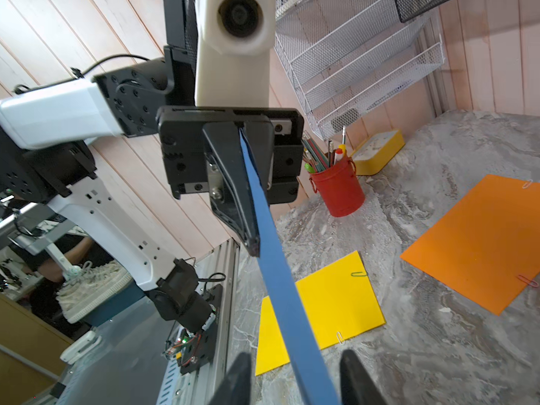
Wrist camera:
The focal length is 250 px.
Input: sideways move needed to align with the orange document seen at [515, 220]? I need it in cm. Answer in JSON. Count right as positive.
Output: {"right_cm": 30.1}
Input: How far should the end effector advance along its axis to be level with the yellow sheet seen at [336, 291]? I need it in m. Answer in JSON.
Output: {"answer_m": 0.274}
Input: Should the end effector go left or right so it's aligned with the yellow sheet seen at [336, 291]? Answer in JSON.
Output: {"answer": "right"}
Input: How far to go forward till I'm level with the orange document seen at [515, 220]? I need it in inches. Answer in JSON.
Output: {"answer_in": 10.1}
